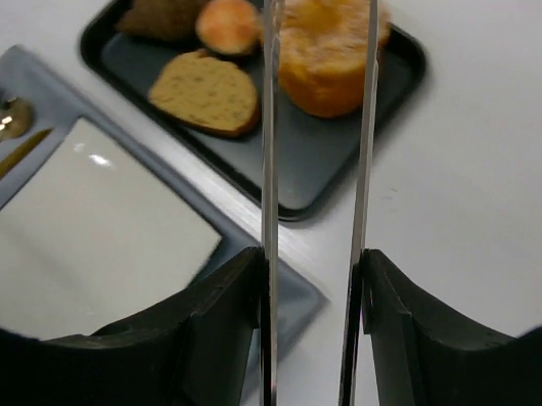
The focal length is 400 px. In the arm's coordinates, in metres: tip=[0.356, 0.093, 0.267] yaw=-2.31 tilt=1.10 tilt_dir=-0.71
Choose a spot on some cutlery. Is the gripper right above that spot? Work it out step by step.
Cutlery: pixel (31, 142)
Where the gripper would land: (335, 283)
Error right in the picture ≈ -0.337 m
Error up in the picture ≈ 0.150 m
Picture right, in the arm's axes = (cos(yaw), sin(yaw)) = (cos(-2.31), sin(-2.31)) = (-0.674, -0.739)
Picture up, in the arm's axes = (-sin(yaw), cos(yaw)) = (0.739, -0.674)
Move = error right * picture right + error up * picture up = -0.337 * (-0.674, -0.739) + 0.150 * (0.739, -0.674) = (0.338, 0.148) m
Goal = tip + move = (0.356, 0.093) + (0.338, 0.148) = (0.694, 0.241) m
Distance to move = sqrt(0.338^2 + 0.148^2) = 0.369 m
Lined up (within 0.02 m)? 0.369 >= 0.02, so no
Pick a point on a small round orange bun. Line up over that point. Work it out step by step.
Small round orange bun: pixel (229, 21)
Where the gripper would land: (335, 283)
Error right in the picture ≈ -0.111 m
Error up in the picture ≈ 0.267 m
Picture right, in the arm's axes = (cos(yaw), sin(yaw)) = (cos(-2.31), sin(-2.31)) = (-0.674, -0.739)
Picture up, in the arm's axes = (-sin(yaw), cos(yaw)) = (0.739, -0.674)
Move = error right * picture right + error up * picture up = -0.111 * (-0.674, -0.739) + 0.267 * (0.739, -0.674) = (0.272, -0.098) m
Goal = tip + move = (0.356, 0.093) + (0.272, -0.098) = (0.628, -0.005) m
Distance to move = sqrt(0.272^2 + (-0.098)^2) = 0.289 m
Already lined up (within 0.02 m)? 0.289 >= 0.02, so no
